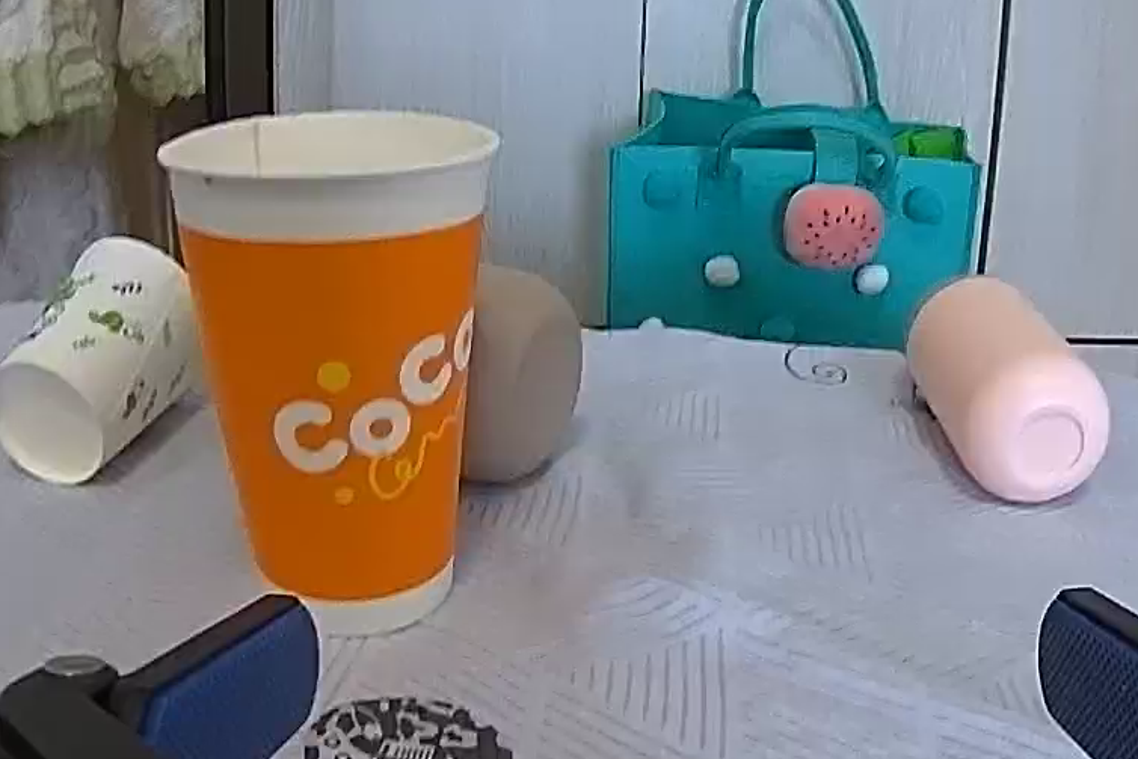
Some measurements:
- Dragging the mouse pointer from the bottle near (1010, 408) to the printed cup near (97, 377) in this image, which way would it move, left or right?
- left
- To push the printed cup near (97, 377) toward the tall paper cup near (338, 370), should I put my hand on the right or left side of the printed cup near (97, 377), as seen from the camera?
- left
